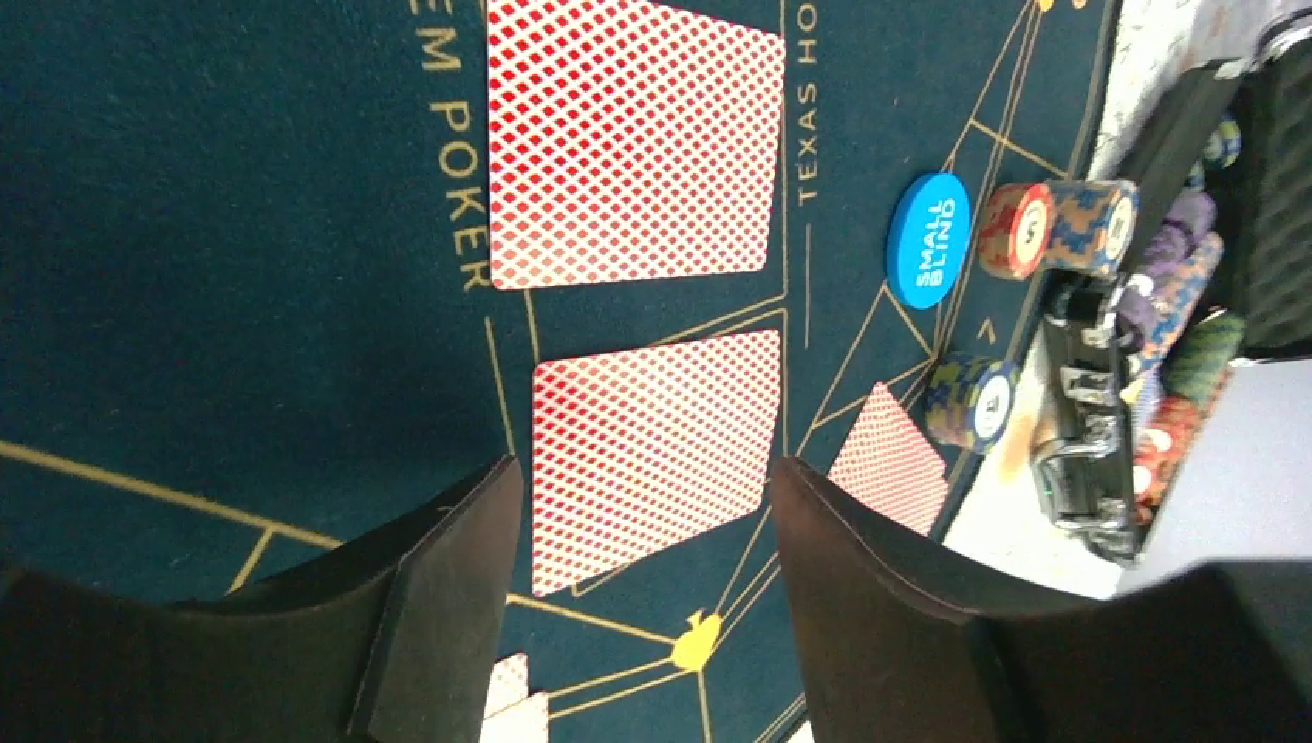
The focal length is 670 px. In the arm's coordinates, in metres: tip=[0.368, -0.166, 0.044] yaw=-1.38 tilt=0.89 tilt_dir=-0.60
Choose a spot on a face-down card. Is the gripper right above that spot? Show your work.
Face-down card: at (652, 458)
Going straight down, the gripper lands at: (582, 429)
Offset right in the image ≈ 0.023 m
Offset up in the image ≈ -0.015 m
Image right, in the arm's axes = (cos(yaw), sin(yaw)) = (cos(-1.38), sin(-1.38)) = (0.190, -0.982)
Image up, in the arm's axes = (-sin(yaw), cos(yaw)) = (0.982, 0.190)
Move = offset right × image right + offset up × image up = 0.023 × (0.190, -0.982) + (-0.015) × (0.982, 0.190) = (-0.010, -0.025) m
Goal = tip + move = (0.368, -0.166) + (-0.010, -0.025) = (0.358, -0.191) m
Length of the move = √((-0.010)² + (-0.025)²) = 0.027 m
Lined up (within 0.02 m)? 0.027 ≥ 0.02, so no
